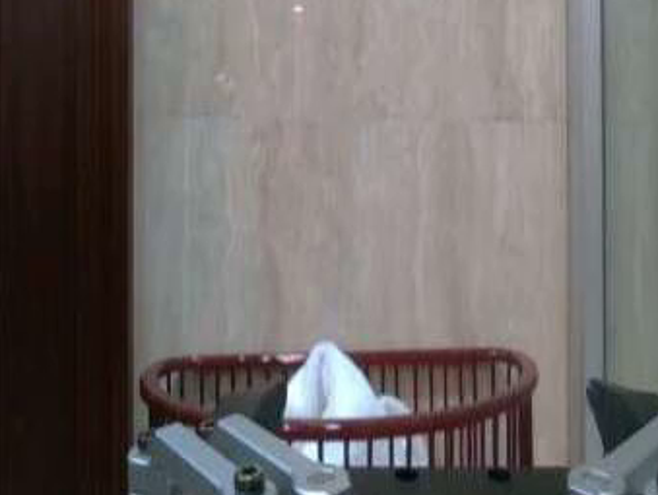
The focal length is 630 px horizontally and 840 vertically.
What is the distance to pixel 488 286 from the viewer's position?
714 mm

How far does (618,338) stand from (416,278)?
0.724ft

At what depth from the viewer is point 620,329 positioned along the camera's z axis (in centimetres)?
62.3

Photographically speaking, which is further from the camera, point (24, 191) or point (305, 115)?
point (24, 191)

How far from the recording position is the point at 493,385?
0.693 metres

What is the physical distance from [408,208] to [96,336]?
1.134 feet

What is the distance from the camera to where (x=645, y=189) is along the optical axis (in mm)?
572

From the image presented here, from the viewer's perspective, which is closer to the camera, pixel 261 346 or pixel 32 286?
pixel 261 346

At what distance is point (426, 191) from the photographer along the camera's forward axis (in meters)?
0.712

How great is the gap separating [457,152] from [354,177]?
0.393 ft

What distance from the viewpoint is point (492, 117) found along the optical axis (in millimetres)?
710

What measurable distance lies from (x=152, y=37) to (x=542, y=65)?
440 millimetres

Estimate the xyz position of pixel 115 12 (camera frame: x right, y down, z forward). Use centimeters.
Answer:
(-22.2, -18.7, 68.9)

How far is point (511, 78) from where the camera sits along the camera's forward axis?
0.709 meters

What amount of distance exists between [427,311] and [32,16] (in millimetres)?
548

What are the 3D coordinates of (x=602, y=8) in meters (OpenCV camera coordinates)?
(0.300, -0.195, 0.649)

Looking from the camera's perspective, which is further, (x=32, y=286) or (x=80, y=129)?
(x=32, y=286)

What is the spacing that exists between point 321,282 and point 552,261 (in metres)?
0.266

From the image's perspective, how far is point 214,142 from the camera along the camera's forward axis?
0.710 meters

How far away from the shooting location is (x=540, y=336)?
0.712 m

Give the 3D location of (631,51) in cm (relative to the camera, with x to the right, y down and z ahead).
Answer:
(30.4, -14.7, 59.3)
